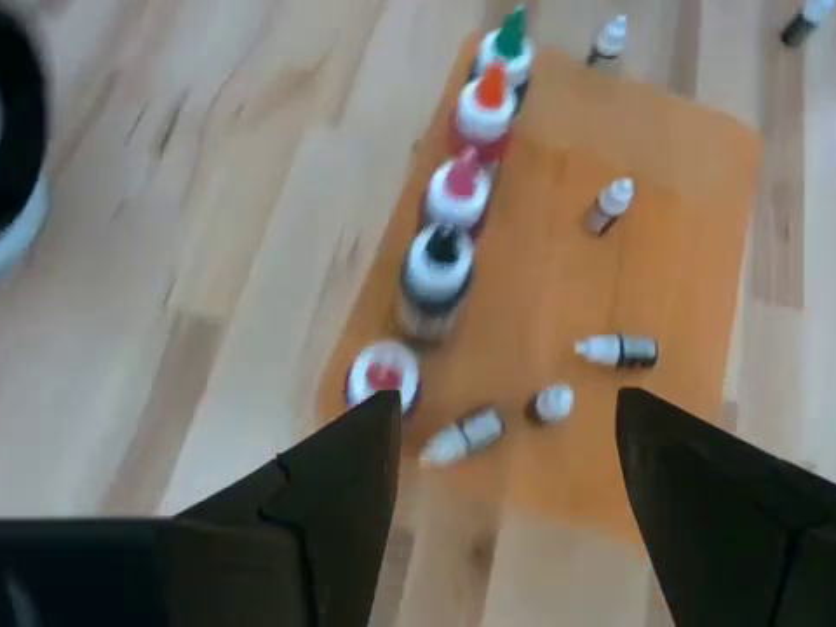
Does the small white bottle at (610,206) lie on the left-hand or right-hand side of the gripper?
right

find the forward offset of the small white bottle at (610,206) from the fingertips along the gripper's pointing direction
9.9 in

